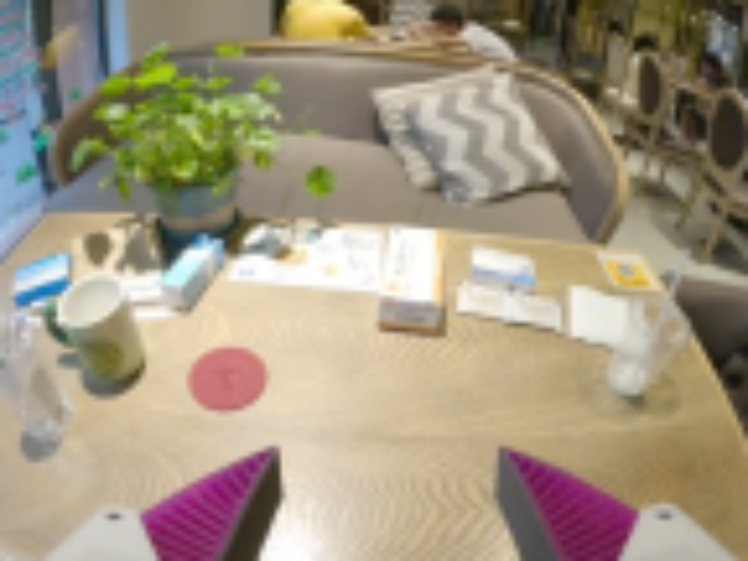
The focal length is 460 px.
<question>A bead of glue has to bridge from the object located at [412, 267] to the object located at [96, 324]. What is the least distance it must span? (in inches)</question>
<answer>10.9 inches</answer>
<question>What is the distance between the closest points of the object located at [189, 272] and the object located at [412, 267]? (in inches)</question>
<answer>9.2 inches</answer>
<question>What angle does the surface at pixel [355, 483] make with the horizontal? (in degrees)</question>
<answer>0°</answer>
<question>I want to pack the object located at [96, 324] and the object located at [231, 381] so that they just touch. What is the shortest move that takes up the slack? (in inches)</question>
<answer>2.1 inches</answer>
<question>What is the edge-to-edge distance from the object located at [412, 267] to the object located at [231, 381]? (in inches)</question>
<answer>5.8 inches</answer>
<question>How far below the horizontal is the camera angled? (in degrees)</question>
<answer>38°</answer>
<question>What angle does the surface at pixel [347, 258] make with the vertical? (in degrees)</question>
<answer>90°</answer>
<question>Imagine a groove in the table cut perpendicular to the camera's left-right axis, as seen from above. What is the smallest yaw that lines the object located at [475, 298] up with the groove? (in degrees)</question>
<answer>81°</answer>
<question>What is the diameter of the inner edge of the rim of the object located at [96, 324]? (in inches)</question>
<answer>3.1 inches</answer>
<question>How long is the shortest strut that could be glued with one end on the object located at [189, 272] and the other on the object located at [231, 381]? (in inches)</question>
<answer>3.5 inches</answer>
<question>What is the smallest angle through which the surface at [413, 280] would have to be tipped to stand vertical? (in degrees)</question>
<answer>88°</answer>
